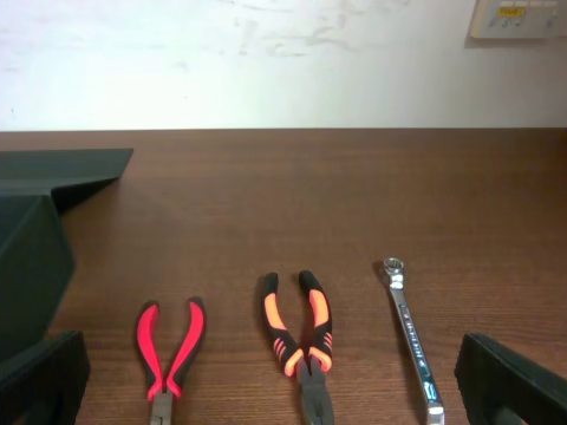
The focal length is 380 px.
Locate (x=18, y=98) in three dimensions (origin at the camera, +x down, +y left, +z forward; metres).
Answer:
(-0.170, 0.395, 0.553)

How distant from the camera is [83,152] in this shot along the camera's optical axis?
0.530 meters

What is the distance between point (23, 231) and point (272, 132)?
0.404 m

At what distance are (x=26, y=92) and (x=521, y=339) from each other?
0.675 m

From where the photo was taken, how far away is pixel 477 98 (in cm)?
61.1

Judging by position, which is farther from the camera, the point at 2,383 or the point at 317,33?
the point at 317,33

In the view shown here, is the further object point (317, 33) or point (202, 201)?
point (317, 33)

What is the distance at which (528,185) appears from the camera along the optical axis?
1.630 ft

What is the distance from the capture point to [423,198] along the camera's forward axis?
1.516 feet

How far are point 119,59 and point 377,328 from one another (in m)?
0.490

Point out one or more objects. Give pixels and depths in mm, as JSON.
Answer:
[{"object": "white wall", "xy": [251, 59], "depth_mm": 548}, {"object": "silver wrench", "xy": [415, 337], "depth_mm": 289}]

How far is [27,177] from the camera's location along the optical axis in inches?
18.56

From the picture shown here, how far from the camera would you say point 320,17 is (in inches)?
20.47

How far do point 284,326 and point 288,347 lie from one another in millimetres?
18

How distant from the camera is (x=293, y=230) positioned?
1.325 ft

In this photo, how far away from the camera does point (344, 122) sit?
0.619 metres

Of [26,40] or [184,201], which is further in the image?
[26,40]

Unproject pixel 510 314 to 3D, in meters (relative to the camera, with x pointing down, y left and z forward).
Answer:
(0.085, -0.189, 0.322)
